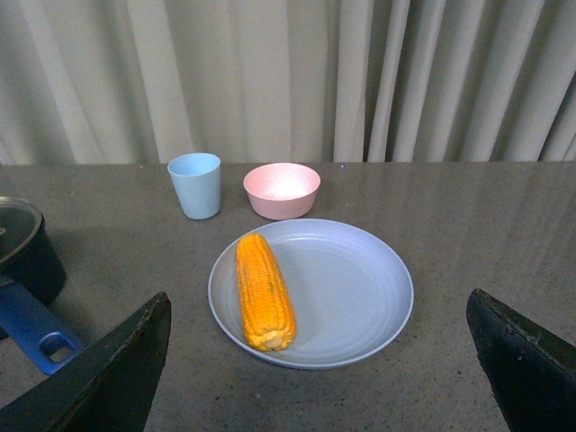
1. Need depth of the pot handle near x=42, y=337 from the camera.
About 261mm
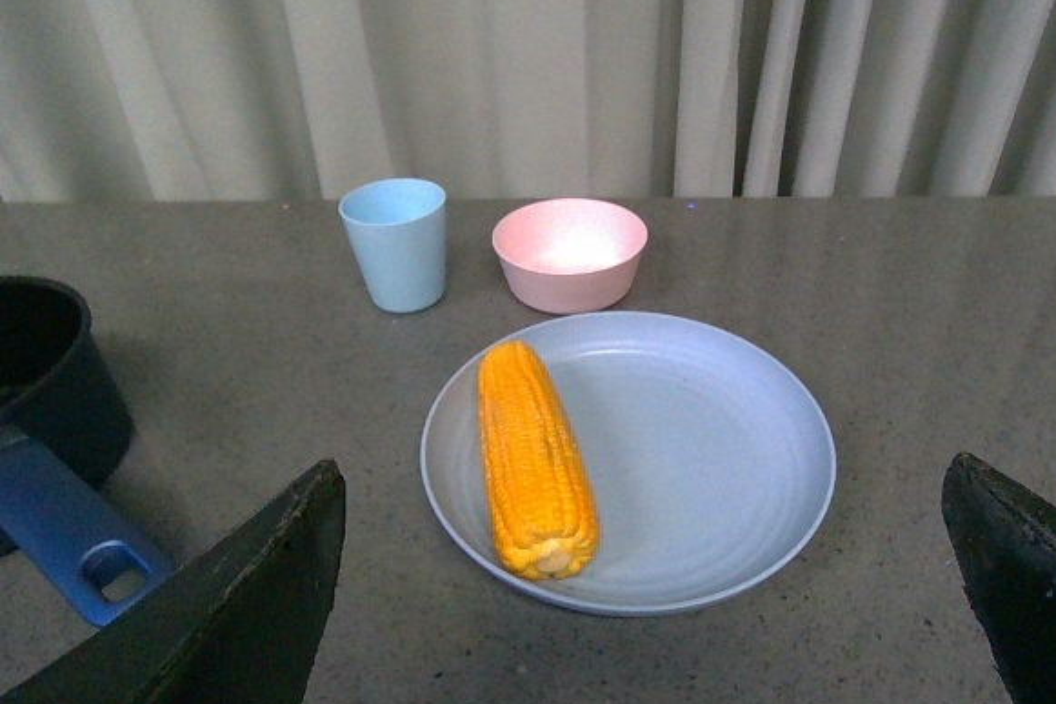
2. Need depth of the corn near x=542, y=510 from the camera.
About 334mm
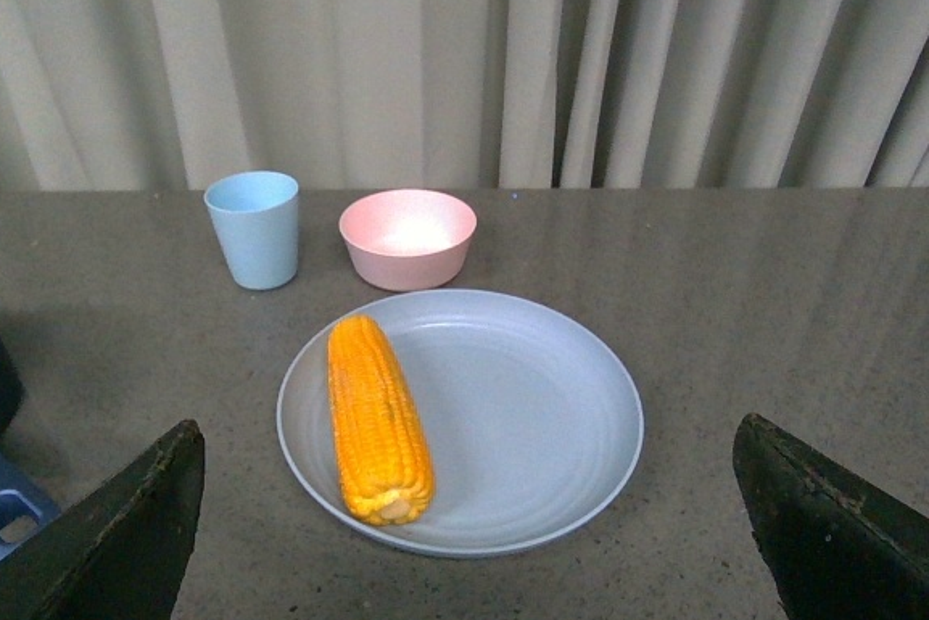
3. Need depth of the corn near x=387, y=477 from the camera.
About 331mm
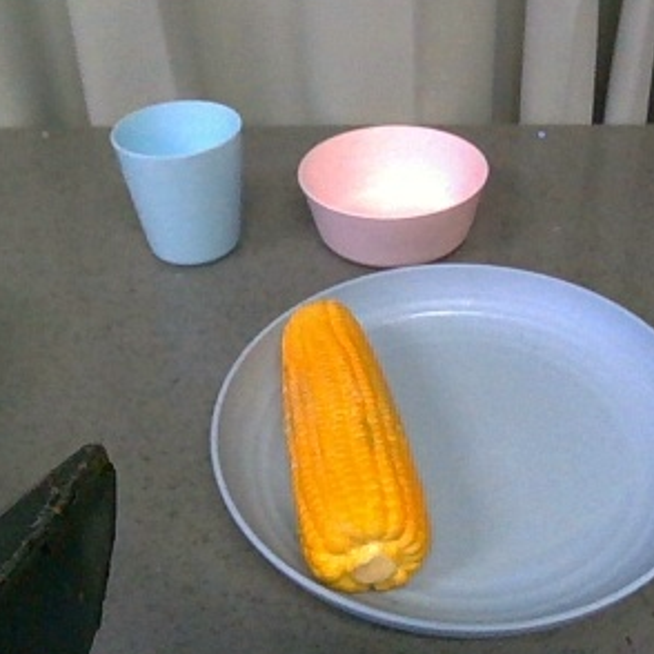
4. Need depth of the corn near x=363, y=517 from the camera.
About 331mm
